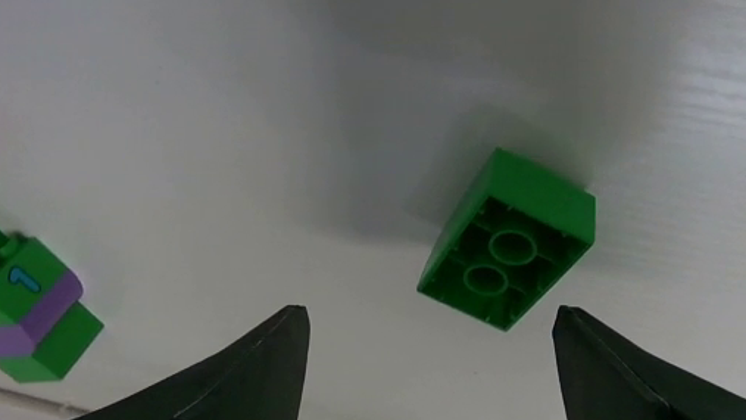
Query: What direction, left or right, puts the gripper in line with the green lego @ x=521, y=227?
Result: right
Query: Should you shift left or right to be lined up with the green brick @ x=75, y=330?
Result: left
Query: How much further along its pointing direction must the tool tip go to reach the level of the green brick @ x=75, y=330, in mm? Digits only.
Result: 57
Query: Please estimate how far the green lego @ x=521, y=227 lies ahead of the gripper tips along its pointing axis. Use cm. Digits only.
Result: 1.7
